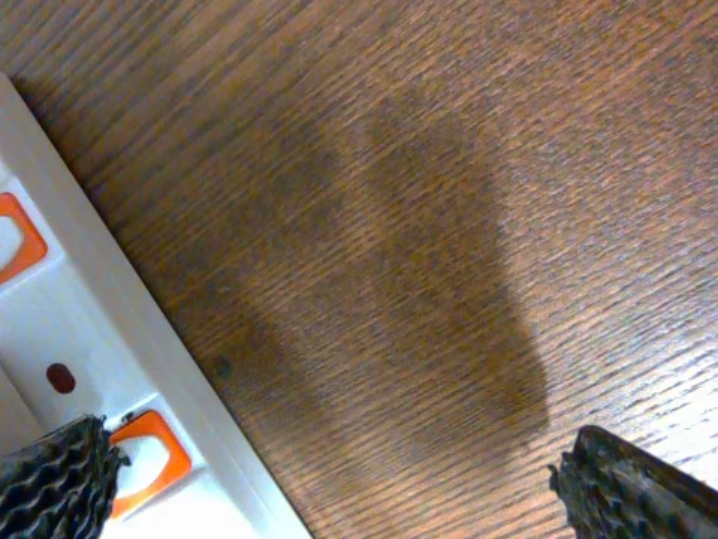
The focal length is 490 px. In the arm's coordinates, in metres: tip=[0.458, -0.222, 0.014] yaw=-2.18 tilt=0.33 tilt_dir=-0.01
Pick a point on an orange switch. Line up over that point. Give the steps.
Orange switch: pixel (145, 439)
Spot straight below the gripper: (360, 398)
Offset right in the picture ≈ -0.042 m
Offset up in the picture ≈ -0.003 m
Picture right, in the arm's axes = (cos(yaw), sin(yaw)) = (cos(-2.18), sin(-2.18)) = (-0.572, -0.820)
Picture up, in the arm's axes = (-sin(yaw), cos(yaw)) = (0.820, -0.572)
Move = offset right * picture right + offset up * picture up = -0.042 * (-0.572, -0.820) + (-0.003) * (0.820, -0.572) = (0.022, 0.036) m
Target = tip + move = (0.458, -0.222) + (0.022, 0.036) = (0.480, -0.186) m
Distance to move = sqrt(0.022^2 + 0.036^2) = 0.042 m
Lined up already (within 0.02 m)? 0.042 >= 0.02, so no
